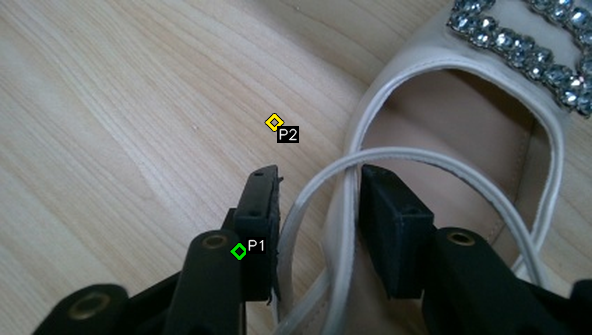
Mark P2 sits 14 cm from the camera.
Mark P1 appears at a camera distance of 7 cm.
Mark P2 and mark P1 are 9 cm apart.
